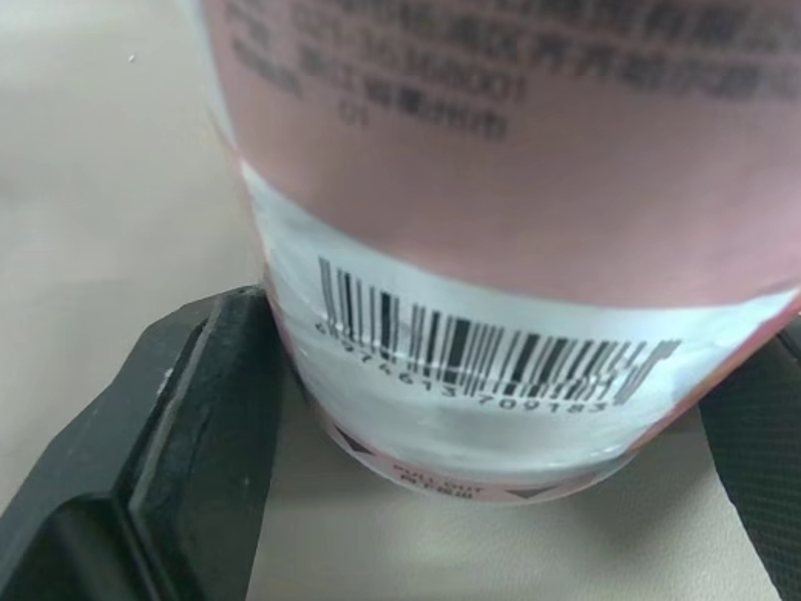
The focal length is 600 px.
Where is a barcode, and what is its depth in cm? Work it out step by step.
Position in the image: (474, 357)
Endpoints: (325, 311), (643, 383)
Apparent span = sqrt((643 - 325)^2 + (383 - 311)^2) = 326 px
Real span ≈ 3.0 cm
Distance = focal length * real span / apparent span = 600 * 3.0 / 326 = 5.5 cm
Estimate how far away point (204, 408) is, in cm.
6.2
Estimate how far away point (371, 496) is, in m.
0.084
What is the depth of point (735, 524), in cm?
8.3
